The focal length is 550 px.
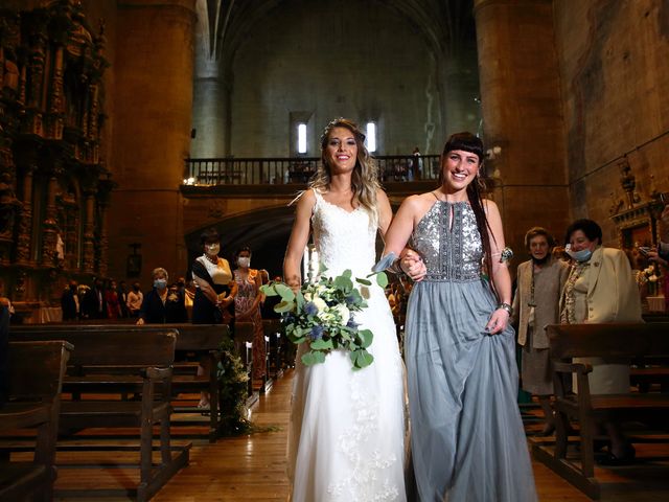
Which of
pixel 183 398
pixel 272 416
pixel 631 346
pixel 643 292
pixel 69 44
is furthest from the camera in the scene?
pixel 69 44

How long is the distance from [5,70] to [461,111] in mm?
16036

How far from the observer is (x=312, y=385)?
232cm

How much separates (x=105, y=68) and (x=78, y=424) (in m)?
13.0

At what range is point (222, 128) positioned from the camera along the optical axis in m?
22.2

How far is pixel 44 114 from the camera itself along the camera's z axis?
1134cm

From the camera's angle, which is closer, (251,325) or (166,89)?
(251,325)

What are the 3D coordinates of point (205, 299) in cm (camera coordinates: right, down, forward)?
(-132, 50, 561)

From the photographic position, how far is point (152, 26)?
625 inches

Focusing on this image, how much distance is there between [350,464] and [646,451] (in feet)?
9.61

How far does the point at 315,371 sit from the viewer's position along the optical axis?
2.33 m

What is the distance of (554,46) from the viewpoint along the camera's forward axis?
52.5 feet

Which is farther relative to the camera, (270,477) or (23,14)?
(23,14)

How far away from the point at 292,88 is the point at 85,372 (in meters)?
19.7

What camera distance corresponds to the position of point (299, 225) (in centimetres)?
255

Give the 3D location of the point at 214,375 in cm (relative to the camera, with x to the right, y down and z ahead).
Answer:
(-102, 106, 467)

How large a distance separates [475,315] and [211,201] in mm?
13728

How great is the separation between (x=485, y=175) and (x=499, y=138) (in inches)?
42.9

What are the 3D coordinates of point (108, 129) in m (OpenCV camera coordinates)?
(-6.26, -3.37, 15.23)

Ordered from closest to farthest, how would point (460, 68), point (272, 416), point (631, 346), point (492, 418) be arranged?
point (492, 418)
point (631, 346)
point (272, 416)
point (460, 68)

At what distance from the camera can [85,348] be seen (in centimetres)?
366

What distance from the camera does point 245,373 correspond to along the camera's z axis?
497 cm

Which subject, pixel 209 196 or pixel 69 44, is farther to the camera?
pixel 209 196
